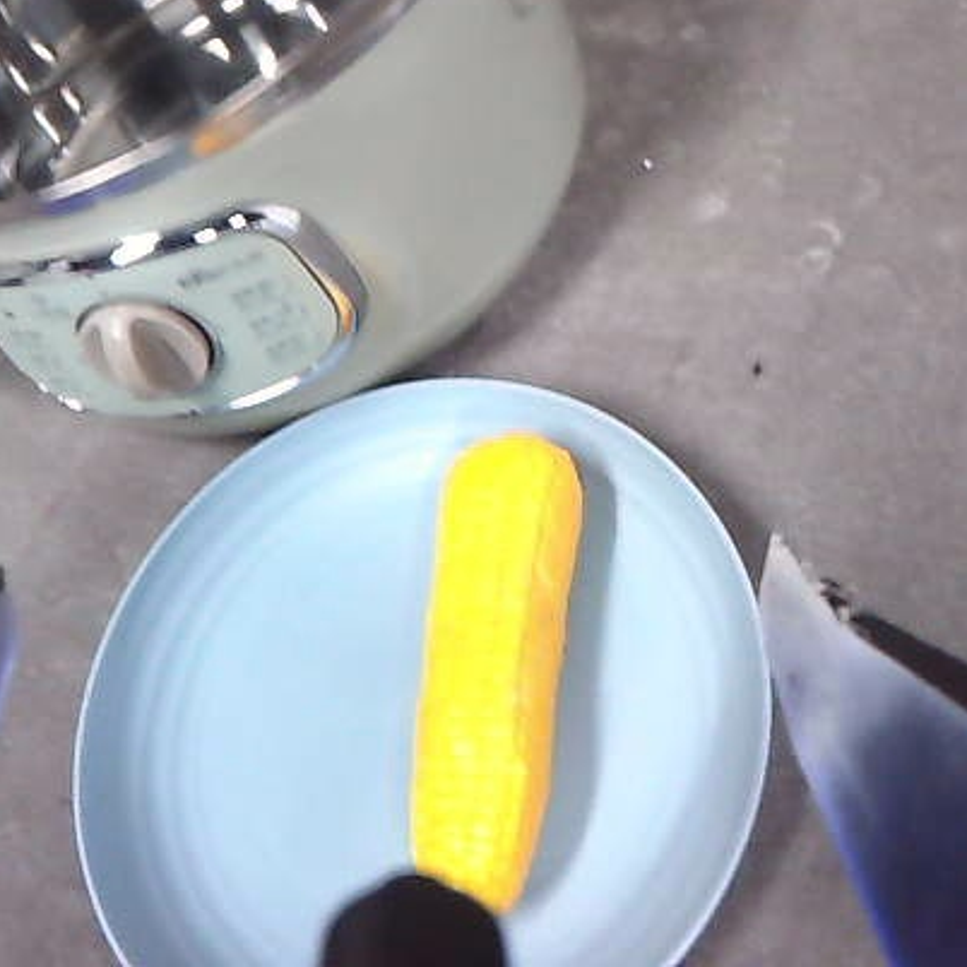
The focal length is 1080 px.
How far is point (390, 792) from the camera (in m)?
0.305
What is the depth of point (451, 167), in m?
0.326
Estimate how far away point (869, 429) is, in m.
0.321
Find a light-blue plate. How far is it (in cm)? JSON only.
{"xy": [241, 768], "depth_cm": 32.5}
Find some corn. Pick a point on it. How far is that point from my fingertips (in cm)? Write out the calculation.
Where the fingertips would meet: at (396, 596), depth ≈ 13.4 cm
Corn: at (508, 523), depth ≈ 30.0 cm
Forward = object depth - fingertip depth = 30.0 - 13.4 = 16.6 cm
Right of the fingertips ≈ 3.1 cm
Down from the fingertips ≈ 1.2 cm
Distance = √(forward² + right² + down²) = √(16.6² + 3.1² + 1.2²) = 16.9 cm
